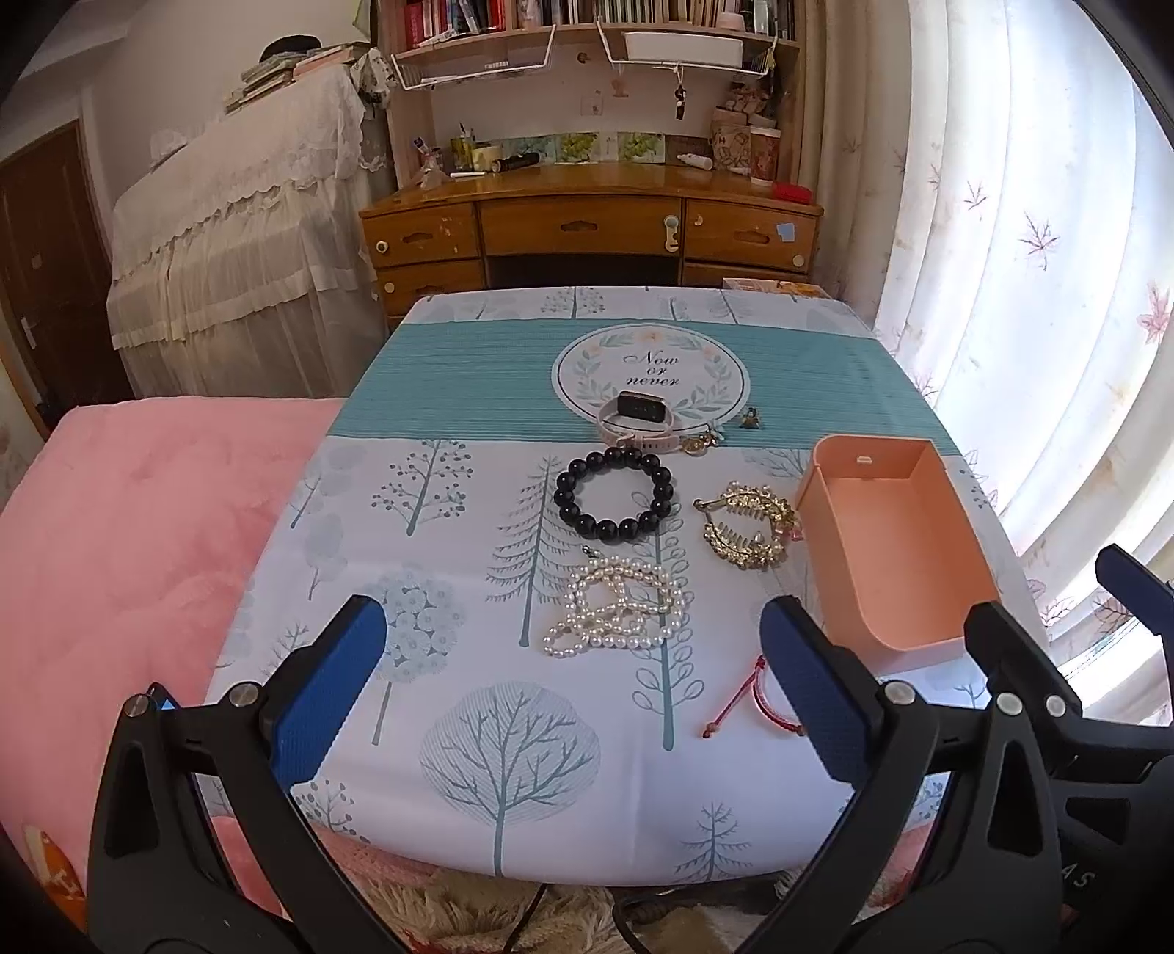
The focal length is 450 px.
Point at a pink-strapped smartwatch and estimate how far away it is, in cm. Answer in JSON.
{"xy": [633, 405], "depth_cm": 39.4}
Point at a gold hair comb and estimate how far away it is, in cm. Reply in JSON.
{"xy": [748, 501], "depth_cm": 32.3}
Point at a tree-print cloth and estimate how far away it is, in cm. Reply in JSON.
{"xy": [478, 753], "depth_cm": 21.0}
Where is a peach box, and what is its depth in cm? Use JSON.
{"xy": [899, 564], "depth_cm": 27.0}
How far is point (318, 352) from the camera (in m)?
1.168
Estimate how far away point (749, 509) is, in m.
0.320
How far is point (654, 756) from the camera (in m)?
0.205
